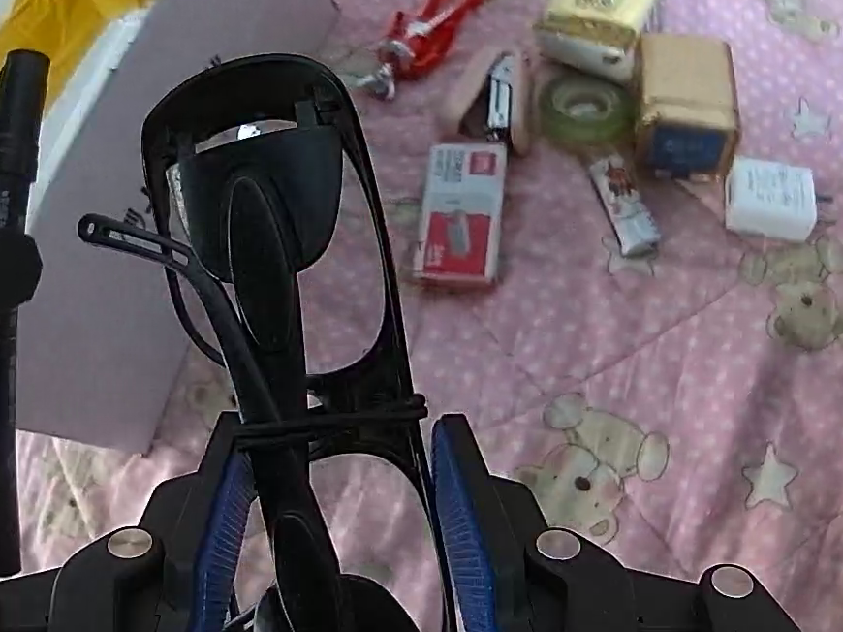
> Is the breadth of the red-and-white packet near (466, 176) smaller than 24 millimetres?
No
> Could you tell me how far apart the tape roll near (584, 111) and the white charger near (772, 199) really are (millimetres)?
About 104 millimetres
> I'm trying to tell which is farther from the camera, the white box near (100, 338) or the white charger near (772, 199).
The white box
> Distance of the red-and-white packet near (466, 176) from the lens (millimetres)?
About 278 millimetres
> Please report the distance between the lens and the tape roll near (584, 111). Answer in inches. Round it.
About 11 inches
